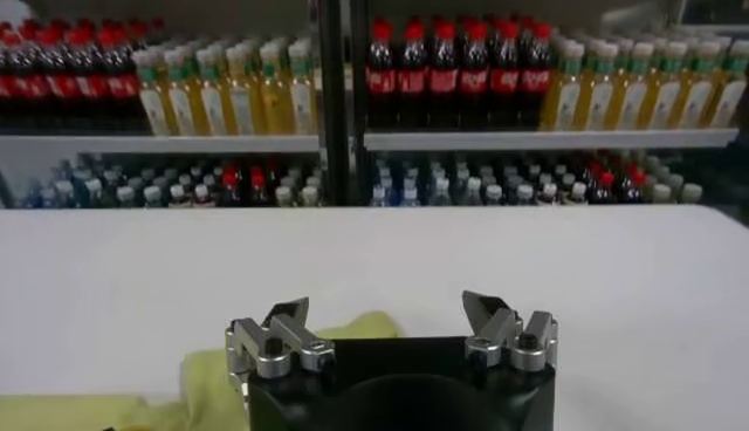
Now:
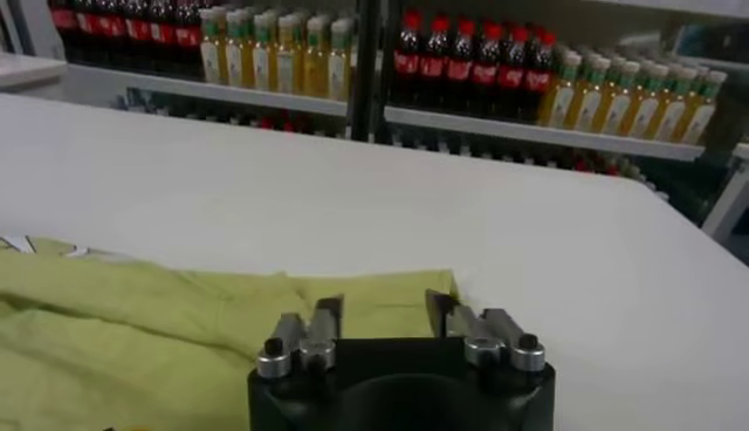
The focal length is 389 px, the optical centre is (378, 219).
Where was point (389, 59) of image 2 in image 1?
[360, 80]
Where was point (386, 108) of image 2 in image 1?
[366, 136]
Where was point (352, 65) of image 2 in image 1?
[318, 89]
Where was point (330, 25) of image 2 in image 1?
[287, 49]
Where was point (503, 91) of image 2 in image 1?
[499, 98]
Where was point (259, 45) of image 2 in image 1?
[207, 84]
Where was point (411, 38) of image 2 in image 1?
[383, 51]
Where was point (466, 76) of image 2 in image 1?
[453, 87]
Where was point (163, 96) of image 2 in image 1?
[110, 156]
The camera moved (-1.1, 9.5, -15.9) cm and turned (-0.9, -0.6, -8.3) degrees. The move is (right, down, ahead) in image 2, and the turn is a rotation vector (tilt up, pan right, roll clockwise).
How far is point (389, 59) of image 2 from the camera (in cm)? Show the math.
Same point in image 1: (360, 80)
Lens distortion: small
Without the rotation = (360, 80) rotated by (0.9, 0.6, 8.3) degrees = (385, 72)
Parallax in y = 72 - 59 = 13 px
Pixels from centre = 72 - 219 = -147 px
Depth = (focal length * move down - pixels from centre * move ahead) / parallax = (389 * 9.5 - (-147) * (-15.9)) / 13 = (3695.5 - 2337.3) / 13 = 1358.2 / 13 = 104.5 cm
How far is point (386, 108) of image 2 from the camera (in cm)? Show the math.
Same point in image 1: (366, 136)
Lens distortion: small
Without the rotation = (366, 136) rotated by (0.9, 0.6, 8.3) degrees = (383, 129)
Parallax in y = 129 - 108 = 21 px
Pixels from centre = 129 - 219 = -90 px
Depth = (focal length * move down - pixels from centre * move ahead) / parallax = (389 * 9.5 - (-90) * (-15.9)) / 21 = (3695.5 - 1431) / 21 = 2264.5 / 21 = 107.8 cm
